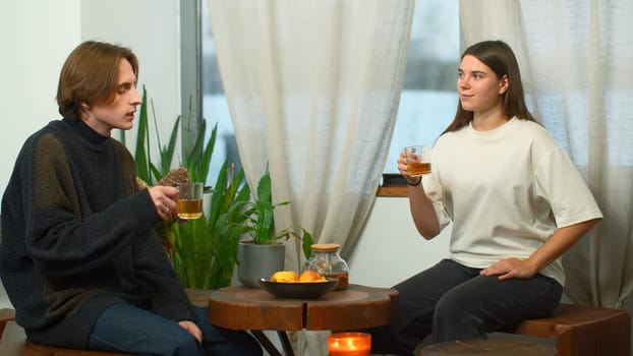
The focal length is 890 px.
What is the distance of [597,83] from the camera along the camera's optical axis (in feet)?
10.3

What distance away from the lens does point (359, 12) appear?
364cm

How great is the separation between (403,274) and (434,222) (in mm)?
540

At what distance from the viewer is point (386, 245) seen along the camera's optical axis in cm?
373

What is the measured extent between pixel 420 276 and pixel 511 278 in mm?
390

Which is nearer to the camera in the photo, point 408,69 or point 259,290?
point 259,290

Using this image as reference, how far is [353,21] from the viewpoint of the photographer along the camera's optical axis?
366 cm

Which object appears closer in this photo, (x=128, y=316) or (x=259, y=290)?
(x=128, y=316)

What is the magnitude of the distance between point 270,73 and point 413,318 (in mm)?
1305

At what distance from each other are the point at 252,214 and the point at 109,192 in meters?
1.33

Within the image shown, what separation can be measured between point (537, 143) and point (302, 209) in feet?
4.02

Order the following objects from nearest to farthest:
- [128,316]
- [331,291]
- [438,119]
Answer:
[128,316]
[331,291]
[438,119]

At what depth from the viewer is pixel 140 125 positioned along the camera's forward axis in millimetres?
3875

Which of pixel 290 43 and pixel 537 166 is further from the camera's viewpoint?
pixel 290 43

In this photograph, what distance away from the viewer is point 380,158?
3666mm

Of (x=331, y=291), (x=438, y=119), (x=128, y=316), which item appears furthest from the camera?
(x=438, y=119)

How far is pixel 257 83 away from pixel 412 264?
1.03m

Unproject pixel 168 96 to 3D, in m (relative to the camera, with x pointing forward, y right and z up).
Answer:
(4.18, -0.69, 0.38)

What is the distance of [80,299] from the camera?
7.76 ft

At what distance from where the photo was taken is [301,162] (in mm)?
3834

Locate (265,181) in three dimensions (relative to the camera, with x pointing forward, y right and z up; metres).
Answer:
(3.79, -0.22, -0.02)

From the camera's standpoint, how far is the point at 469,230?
305 cm

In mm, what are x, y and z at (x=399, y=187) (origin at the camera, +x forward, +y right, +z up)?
(3727, 347, -40)
